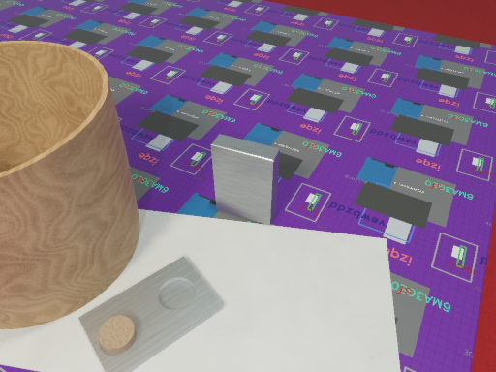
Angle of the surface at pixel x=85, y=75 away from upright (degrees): 1
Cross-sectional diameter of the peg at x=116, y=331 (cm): 3.3
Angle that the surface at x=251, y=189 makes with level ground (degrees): 90
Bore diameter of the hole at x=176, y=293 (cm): 3.8
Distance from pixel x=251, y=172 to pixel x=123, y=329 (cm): 20.1
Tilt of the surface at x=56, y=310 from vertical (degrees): 5
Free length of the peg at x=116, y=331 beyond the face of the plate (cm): 1.1
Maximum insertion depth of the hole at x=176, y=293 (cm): 0.5
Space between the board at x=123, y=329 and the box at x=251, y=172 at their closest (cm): 8.2
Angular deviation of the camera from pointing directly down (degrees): 46
